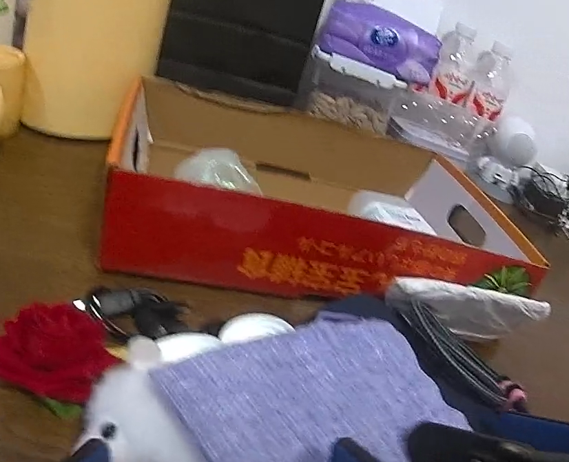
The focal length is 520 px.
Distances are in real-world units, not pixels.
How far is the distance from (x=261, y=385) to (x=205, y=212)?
0.131 m

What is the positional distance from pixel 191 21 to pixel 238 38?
0.194 feet

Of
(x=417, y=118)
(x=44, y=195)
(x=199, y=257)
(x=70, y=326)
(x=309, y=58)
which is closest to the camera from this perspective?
(x=70, y=326)

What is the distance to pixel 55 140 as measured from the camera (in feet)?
1.497

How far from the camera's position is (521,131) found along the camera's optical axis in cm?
72.8

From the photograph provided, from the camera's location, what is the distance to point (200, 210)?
291 millimetres

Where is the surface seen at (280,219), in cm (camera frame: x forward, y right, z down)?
(30.3, -0.3, -0.7)

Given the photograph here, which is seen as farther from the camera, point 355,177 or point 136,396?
point 355,177

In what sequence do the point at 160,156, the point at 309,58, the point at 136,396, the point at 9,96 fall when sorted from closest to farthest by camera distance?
the point at 136,396, the point at 9,96, the point at 160,156, the point at 309,58

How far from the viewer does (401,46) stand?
56.8 centimetres

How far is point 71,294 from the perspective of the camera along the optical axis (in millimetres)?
282

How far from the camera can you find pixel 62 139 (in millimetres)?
465

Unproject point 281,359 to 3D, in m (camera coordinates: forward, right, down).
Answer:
(0.203, -0.001, 0.052)

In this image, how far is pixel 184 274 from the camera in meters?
0.315

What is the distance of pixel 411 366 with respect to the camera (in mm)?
250

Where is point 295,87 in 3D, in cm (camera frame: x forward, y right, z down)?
(61.5, 1.7, -17.7)

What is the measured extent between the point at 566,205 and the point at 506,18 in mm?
319

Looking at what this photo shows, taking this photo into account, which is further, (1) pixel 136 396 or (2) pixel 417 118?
(2) pixel 417 118

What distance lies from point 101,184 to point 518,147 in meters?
0.613

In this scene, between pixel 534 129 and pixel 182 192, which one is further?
pixel 534 129

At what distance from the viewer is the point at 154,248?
11.84 inches

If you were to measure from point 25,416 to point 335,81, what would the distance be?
514mm

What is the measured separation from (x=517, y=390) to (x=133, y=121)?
327 mm
